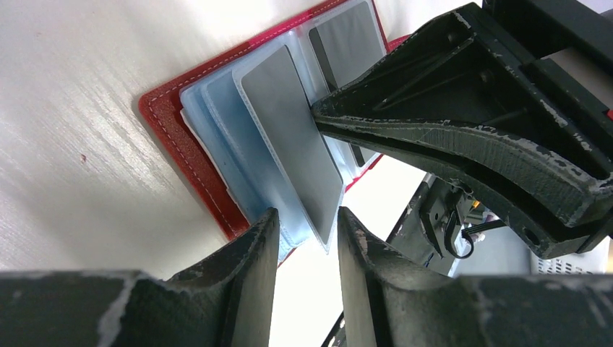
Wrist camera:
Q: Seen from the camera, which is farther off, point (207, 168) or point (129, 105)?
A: point (207, 168)
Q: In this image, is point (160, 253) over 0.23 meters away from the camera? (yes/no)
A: No.
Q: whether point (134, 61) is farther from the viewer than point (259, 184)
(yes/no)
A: No.
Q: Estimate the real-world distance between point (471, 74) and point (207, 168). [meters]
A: 0.121
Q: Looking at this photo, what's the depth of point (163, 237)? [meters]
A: 0.125
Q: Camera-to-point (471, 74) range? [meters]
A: 0.136
